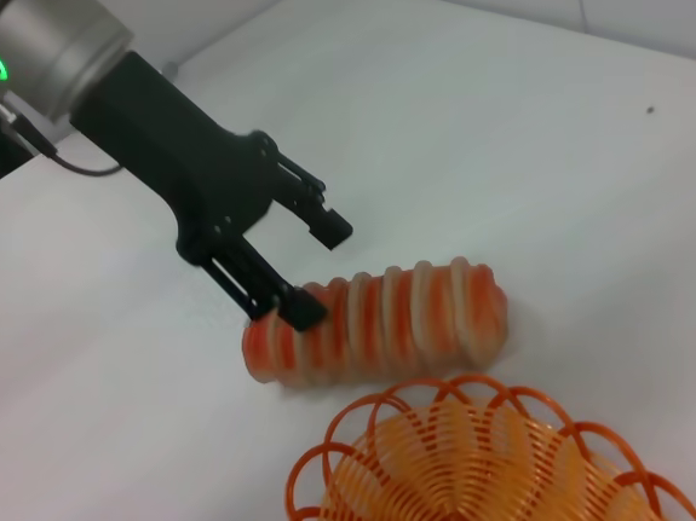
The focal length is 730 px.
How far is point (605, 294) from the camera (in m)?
0.368
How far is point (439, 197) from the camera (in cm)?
47.8
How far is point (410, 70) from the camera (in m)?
0.619
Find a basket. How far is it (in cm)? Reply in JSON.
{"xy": [478, 459], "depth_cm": 30.9}
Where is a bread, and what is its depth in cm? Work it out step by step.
Location: (407, 317)
Opposite edges: (243, 343), (508, 308)
Apparent size = sqrt((508 - 243)^2 + (343 - 308)^2) = 267 px
Physical size: about 13.8 cm
Distance = focal length * physical size / apparent size = 730 * 13.8 / 267 = 37.7 cm
